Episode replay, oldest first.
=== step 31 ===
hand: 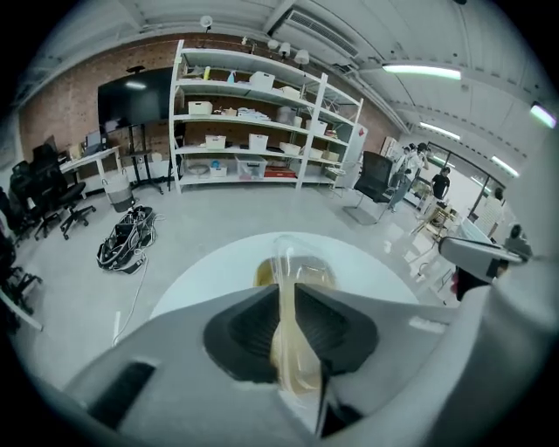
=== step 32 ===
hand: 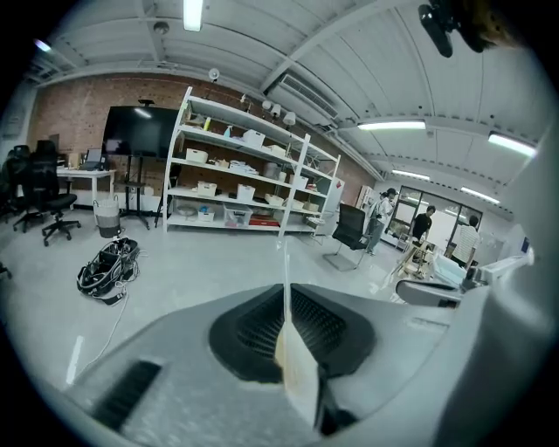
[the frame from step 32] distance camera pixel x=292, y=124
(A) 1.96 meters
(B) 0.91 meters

A

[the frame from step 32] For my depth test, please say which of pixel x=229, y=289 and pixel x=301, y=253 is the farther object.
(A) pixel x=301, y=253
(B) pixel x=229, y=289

A

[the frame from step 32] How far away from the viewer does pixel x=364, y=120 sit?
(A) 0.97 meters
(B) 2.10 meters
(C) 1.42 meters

B

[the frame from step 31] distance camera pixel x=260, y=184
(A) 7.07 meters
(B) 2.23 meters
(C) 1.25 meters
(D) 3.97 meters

B

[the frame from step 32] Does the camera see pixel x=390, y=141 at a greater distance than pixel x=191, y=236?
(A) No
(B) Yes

B

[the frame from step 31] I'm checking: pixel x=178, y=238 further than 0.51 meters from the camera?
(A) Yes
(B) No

A

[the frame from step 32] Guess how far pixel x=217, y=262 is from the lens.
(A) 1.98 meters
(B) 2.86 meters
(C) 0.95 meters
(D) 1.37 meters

D

